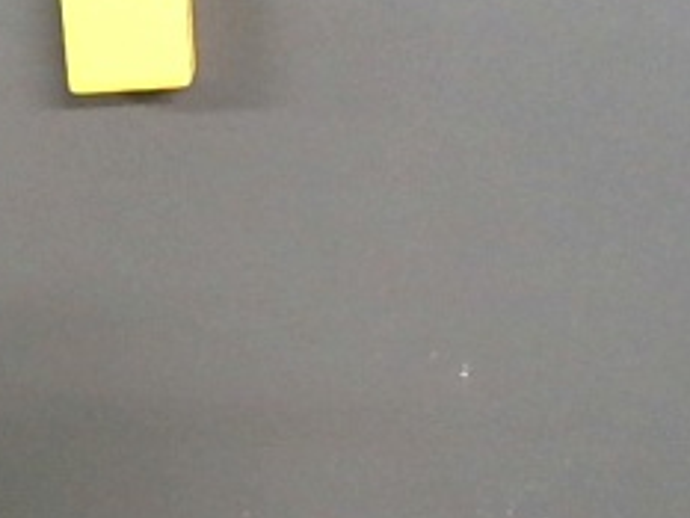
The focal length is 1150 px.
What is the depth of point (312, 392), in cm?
54.9
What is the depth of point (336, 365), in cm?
54.6
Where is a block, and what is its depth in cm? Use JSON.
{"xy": [122, 10], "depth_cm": 46.4}
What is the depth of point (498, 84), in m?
0.516
